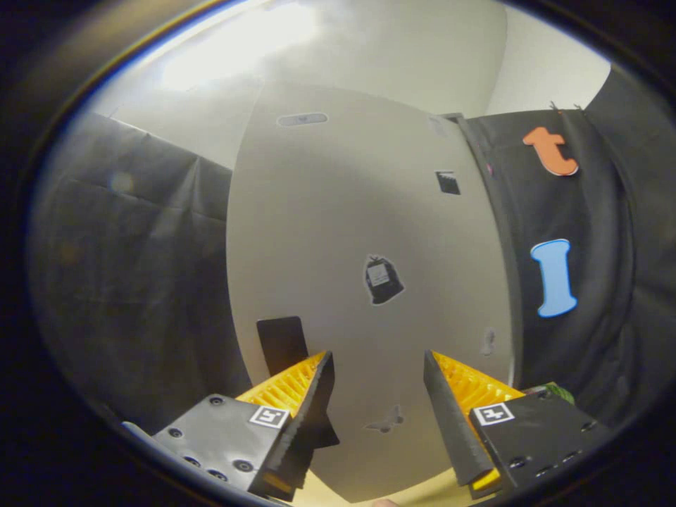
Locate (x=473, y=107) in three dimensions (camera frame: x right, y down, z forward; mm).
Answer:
(1092, -1535, 1378)

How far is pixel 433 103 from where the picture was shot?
144.5cm

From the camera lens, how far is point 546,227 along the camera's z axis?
531 millimetres

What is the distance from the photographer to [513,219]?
617 mm

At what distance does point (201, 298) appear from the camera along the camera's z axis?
29.68 inches

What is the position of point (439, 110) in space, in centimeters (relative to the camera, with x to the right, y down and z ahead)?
(79.3, -147.3, 150.8)

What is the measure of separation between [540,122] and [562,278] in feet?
2.368

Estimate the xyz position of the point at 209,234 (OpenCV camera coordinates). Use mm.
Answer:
(-520, -88, 821)

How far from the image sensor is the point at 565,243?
0.476 metres

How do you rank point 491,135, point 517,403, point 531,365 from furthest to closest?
point 491,135 → point 531,365 → point 517,403

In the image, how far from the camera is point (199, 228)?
777mm

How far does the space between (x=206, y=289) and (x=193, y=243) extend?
8.01 inches

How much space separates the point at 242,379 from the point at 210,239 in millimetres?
664

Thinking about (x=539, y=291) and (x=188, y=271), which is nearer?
(x=539, y=291)

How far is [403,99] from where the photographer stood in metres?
1.443

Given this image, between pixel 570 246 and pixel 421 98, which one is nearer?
pixel 570 246

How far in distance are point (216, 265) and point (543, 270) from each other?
3.954 feet

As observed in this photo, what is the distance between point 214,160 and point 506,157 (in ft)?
3.869

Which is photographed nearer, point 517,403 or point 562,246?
point 517,403

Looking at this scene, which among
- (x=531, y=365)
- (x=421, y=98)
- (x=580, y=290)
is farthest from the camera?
(x=421, y=98)

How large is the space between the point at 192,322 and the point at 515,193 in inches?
50.26

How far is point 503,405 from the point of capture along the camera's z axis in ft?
0.171

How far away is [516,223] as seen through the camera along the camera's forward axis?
610 mm
